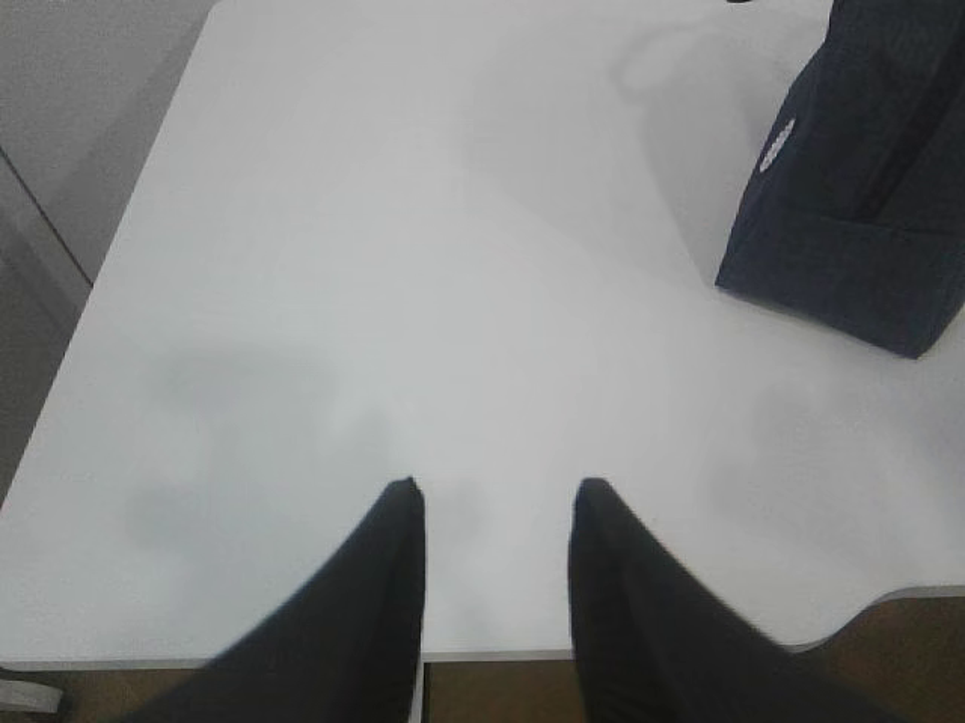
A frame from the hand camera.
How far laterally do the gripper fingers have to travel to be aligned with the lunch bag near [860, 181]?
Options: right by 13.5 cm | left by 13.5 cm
right by 13.5 cm

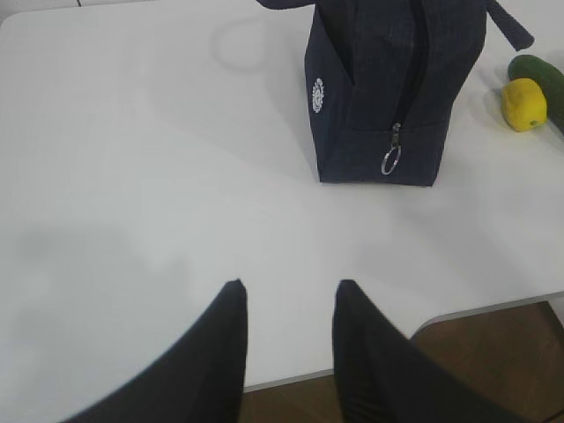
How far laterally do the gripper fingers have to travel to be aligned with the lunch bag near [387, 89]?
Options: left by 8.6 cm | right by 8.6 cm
right by 8.6 cm

